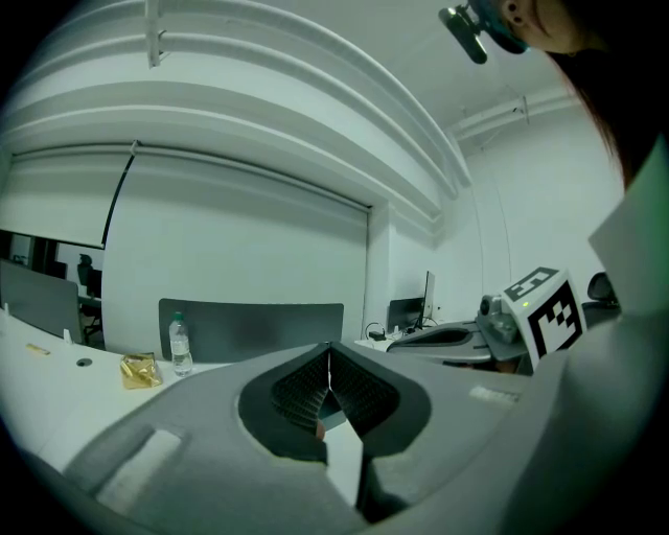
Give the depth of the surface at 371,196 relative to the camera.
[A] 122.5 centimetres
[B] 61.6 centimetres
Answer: [A] 122.5 centimetres
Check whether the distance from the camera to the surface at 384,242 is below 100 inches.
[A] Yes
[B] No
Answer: [A] Yes
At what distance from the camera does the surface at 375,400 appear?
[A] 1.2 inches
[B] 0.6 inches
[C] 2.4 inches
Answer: [C] 2.4 inches
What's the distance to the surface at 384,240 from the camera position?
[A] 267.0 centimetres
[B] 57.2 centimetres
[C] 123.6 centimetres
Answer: [C] 123.6 centimetres
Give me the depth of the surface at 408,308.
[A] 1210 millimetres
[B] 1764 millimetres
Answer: [A] 1210 millimetres
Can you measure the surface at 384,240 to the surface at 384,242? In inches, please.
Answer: 0.7 inches.
